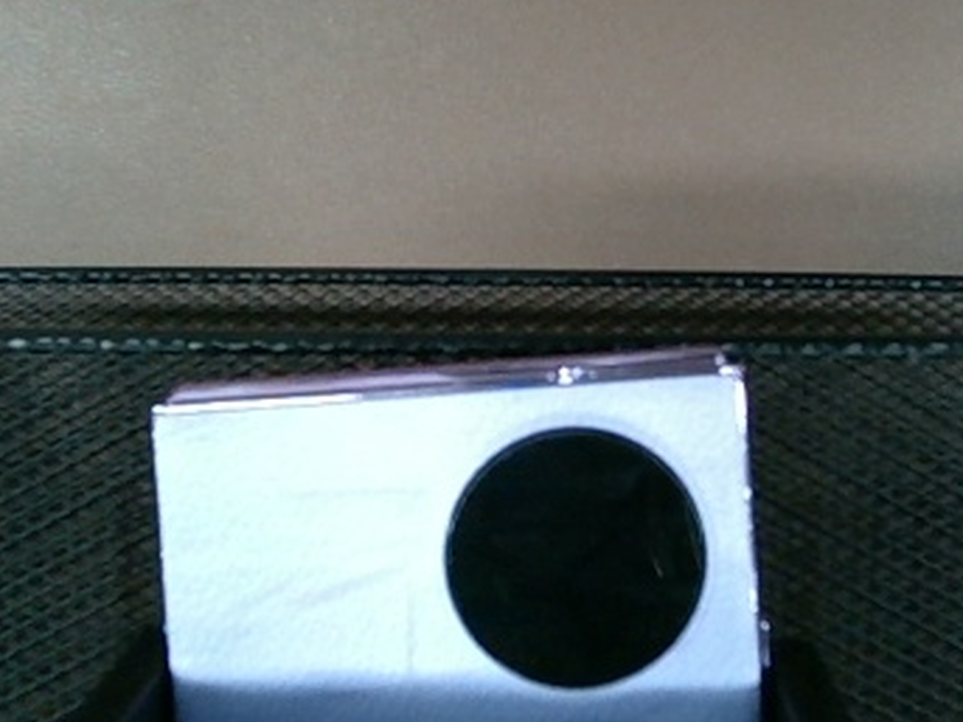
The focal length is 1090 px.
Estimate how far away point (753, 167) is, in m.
0.222
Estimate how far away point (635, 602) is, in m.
0.138
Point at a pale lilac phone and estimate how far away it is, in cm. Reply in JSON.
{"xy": [453, 560], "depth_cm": 13.7}
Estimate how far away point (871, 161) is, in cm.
22.3
